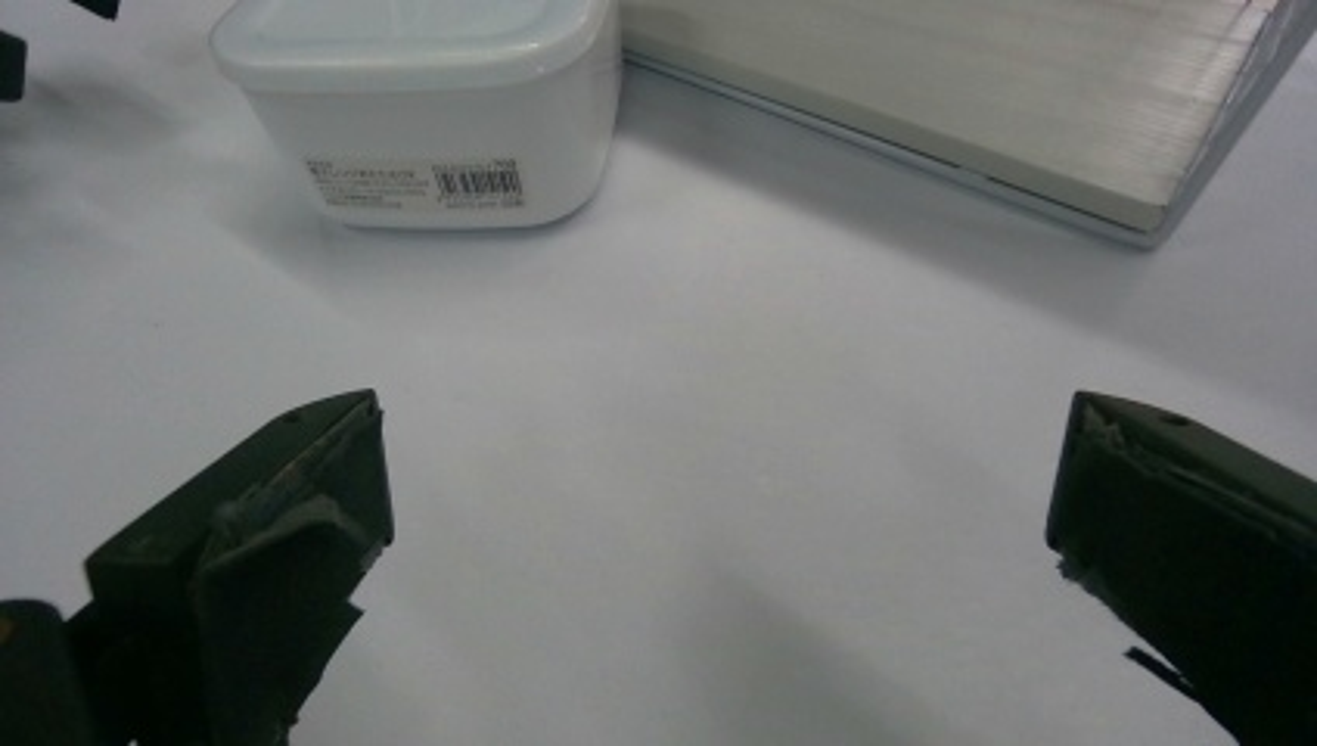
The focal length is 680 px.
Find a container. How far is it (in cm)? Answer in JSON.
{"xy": [436, 101], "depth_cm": 18.6}
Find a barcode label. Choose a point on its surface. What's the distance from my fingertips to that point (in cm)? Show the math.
Where the fingertips would meet: at (710, 411), depth: about 11.2 cm
Barcode label: at (364, 184), depth: about 21.1 cm
Ahead = object depth - fingertip depth = 21.1 - 11.2 = 9.9 cm
Right of the fingertips: about -10.1 cm
Down from the fingertips: about -6.5 cm
Total distance = sqrt(ahead^2 + right^2 + down^2) = sqrt(9.9^2 + (-10.1)^2 + (-6.5)^2) = 15.6 cm
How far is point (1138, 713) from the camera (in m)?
0.132
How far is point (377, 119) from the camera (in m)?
0.192
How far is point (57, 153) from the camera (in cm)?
27.4
